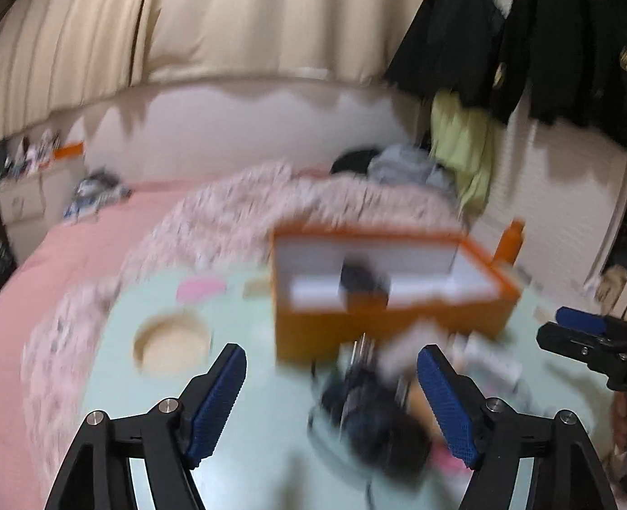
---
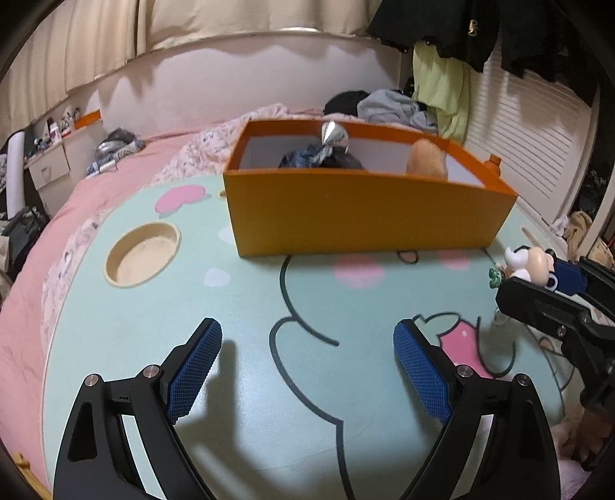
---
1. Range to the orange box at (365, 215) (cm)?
approximately 14.9cm
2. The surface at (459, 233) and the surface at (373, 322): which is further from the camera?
the surface at (459, 233)
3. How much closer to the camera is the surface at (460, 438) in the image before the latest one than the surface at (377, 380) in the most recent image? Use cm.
5.3cm
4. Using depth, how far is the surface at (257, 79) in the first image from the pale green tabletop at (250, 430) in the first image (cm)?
approximately 141.4cm
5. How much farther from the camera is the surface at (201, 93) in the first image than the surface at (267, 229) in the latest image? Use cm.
97.4cm
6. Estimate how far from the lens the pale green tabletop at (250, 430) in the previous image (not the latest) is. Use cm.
approximately 16.3cm
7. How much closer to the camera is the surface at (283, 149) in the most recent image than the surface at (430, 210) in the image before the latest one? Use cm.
79.9cm
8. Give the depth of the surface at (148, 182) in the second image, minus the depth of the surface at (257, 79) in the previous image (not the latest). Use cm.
-46.5cm
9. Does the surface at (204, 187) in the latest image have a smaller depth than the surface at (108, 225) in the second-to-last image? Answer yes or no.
yes
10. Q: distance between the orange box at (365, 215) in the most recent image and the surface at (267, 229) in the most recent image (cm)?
approximately 6.5cm
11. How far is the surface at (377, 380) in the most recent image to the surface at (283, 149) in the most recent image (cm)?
approximately 21.8cm
